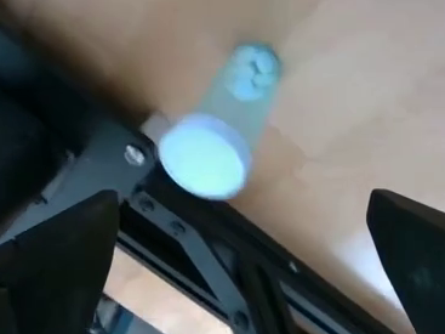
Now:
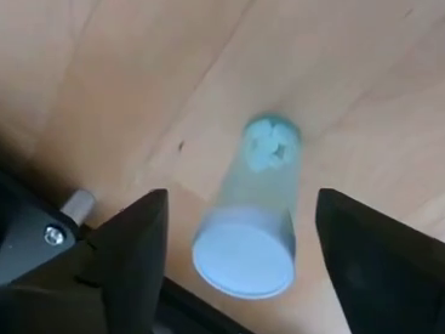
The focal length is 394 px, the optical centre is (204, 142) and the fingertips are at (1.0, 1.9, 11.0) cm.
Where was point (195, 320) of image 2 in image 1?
[250, 243]
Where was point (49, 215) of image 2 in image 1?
[129, 134]
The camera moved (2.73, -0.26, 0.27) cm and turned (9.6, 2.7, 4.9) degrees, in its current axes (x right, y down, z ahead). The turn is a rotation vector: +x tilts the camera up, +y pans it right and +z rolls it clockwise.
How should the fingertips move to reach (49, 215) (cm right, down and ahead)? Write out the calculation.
Same point in image 1: (129, 134)
Lens distortion: small
With the camera's turn undone = (129, 134) rotated by (-9.6, -2.7, -4.9) degrees = (111, 208)
Shift in x = 111 - 49 = 62 px
Pixels from centre = 111 - 204 = -93 px
Depth = (focal length * move right - pixels from centre * move ahead) / shift = (394 * 2.73 - (-93) * 0.27) / 62 = (1075.62 - (-25.11)) / 62 = 1100.73 / 62 = 17.8 cm
Right of the camera = (x - centre x) * depth / focal length = (49 - 204) * 17.8 / 394 = -7.0 cm
Down from the camera = (y - centre y) * depth / focal length = (215 - 142) * 17.8 / 394 = 3.3 cm
From the fingertips = (right, down, depth) - fingertips = (-7.0, 3.3, 17.8) - (1.0, 1.9, 11.0) = (-8.0, 1.4, 6.8) cm
Between the fingers? no
